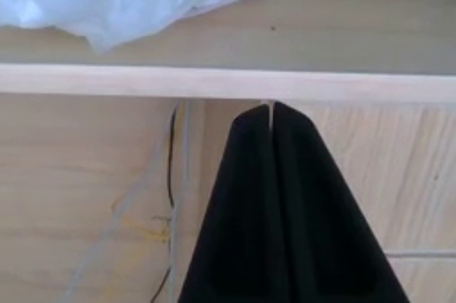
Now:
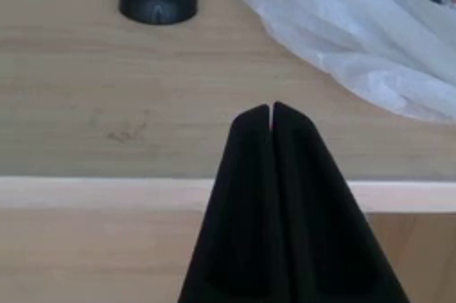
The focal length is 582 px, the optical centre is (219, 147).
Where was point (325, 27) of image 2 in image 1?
out of view
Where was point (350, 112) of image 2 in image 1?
out of view
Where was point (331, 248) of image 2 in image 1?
on the gripper
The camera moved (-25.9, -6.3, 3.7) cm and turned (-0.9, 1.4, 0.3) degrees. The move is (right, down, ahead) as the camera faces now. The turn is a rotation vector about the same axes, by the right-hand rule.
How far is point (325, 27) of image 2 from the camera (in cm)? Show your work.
In image 1: out of view, so can't triangulate
Estimated depth ≈ 30.4 cm
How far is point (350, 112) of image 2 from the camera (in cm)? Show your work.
In image 1: out of view, so can't triangulate
Estimated depth ≈ 28.8 cm
